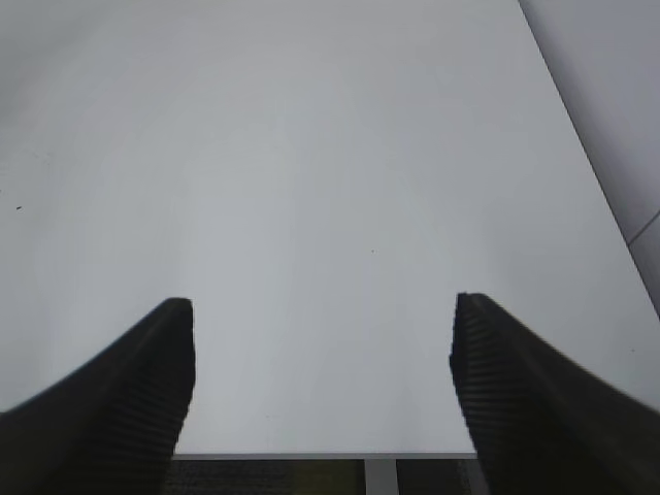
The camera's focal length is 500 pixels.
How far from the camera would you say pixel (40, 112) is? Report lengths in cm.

47.3 cm

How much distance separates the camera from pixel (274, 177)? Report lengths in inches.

17.8 in

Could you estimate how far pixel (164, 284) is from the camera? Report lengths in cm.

37.9 cm

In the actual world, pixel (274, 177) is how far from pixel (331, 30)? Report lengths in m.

0.240 m

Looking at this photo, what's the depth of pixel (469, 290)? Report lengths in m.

0.400 m

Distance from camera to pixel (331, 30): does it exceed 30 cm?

yes

